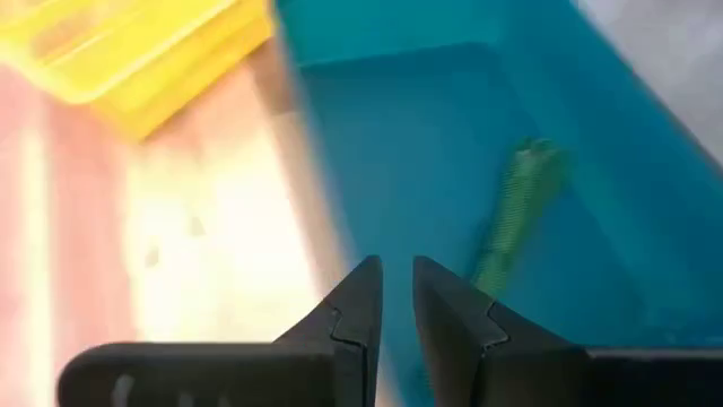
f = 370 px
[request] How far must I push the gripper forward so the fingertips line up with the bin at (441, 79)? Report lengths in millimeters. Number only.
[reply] 199
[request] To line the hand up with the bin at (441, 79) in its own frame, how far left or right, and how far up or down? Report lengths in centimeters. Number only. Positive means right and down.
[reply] +4.8, -4.7
